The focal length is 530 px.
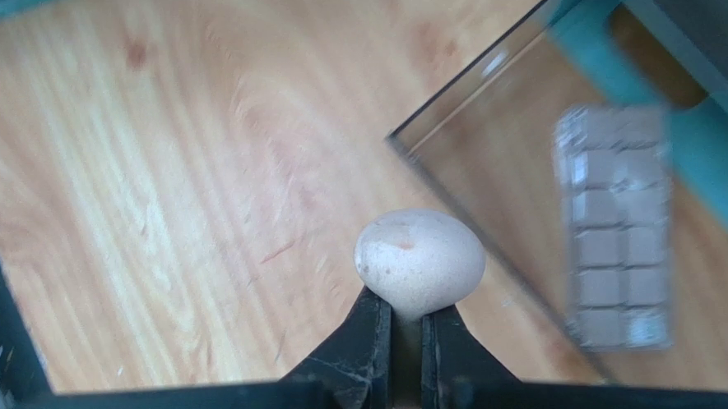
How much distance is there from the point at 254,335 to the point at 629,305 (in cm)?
20.2

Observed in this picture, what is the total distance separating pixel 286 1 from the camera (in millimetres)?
313

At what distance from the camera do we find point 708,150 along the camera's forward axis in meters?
0.275

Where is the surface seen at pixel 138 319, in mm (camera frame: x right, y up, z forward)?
(-124, -64, 303)

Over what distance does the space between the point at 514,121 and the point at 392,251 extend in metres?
0.206

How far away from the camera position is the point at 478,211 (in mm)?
291

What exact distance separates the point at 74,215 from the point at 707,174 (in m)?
0.353

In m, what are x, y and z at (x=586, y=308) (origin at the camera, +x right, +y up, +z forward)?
(0.116, -0.054, 0.264)

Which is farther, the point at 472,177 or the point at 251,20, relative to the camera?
the point at 251,20

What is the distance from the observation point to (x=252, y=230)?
0.302 metres

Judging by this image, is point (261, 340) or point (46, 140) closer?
point (261, 340)

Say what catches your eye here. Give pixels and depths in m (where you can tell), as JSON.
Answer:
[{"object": "sponge", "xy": [419, 263], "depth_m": 0.110}, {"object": "table", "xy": [205, 130], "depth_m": 0.310}, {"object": "tray", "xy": [513, 204], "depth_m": 0.290}, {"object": "clear drawer", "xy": [489, 167]}, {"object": "palette", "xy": [619, 247], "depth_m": 0.263}]

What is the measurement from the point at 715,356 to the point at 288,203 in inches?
9.94

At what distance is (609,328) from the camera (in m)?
0.260

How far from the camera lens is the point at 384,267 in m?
0.112

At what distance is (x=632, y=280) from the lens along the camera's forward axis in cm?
26.0

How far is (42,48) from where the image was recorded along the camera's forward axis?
32.3 centimetres
